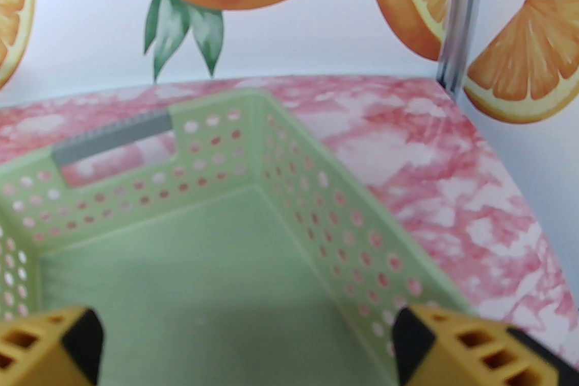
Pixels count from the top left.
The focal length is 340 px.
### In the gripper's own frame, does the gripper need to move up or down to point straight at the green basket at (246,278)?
down

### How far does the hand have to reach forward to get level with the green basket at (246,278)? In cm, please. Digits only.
9.5

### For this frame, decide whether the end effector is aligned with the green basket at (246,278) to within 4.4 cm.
No

